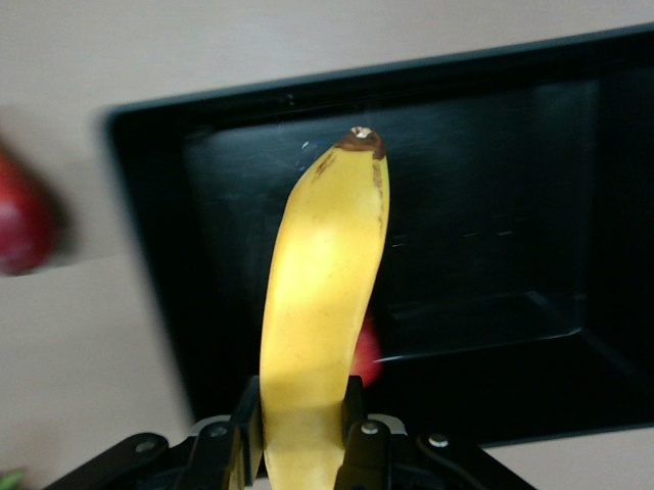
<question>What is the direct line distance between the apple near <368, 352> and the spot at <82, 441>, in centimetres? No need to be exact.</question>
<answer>It's about 29cm.</answer>
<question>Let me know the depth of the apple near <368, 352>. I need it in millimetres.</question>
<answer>About 323mm.</answer>
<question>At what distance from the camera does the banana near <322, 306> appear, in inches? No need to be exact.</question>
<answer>Its depth is about 5in.</answer>
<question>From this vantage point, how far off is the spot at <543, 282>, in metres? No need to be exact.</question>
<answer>Roughly 0.33m from the viewpoint.</answer>
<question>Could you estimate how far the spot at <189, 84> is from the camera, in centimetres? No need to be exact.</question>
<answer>28cm, roughly.</answer>
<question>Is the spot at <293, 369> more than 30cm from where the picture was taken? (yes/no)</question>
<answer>no</answer>
